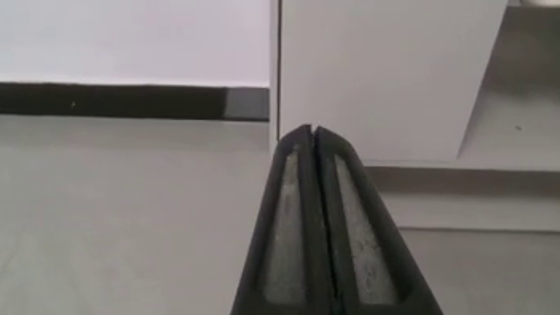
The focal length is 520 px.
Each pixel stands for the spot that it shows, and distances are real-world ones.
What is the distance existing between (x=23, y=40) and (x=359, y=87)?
647 mm

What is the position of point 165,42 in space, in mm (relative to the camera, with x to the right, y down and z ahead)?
(-212, -209, 951)

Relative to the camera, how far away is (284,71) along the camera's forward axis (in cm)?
65.8

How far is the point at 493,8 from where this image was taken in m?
0.605

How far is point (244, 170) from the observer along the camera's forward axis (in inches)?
37.60

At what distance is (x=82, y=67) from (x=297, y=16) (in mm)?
542

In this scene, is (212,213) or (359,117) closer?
(359,117)

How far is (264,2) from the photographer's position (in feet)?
2.955

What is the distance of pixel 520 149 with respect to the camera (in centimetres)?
79.1

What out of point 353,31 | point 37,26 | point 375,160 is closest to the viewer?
point 353,31

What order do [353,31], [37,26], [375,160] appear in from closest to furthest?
[353,31] < [375,160] < [37,26]

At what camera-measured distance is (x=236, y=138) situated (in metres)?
1.016

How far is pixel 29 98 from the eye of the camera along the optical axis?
101.4 centimetres

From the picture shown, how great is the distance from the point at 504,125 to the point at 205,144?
20.79 inches

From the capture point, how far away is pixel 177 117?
1045 mm

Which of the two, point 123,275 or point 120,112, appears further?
point 120,112

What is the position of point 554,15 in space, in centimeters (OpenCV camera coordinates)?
(46.3, -24.0, 89.1)

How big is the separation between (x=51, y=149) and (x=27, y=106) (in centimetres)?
12.5

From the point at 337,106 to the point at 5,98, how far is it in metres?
0.695

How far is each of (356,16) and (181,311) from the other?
46.4 cm

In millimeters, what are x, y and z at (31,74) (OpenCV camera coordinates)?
(-480, -159, 991)

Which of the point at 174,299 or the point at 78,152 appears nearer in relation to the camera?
the point at 174,299

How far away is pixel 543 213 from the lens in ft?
2.870
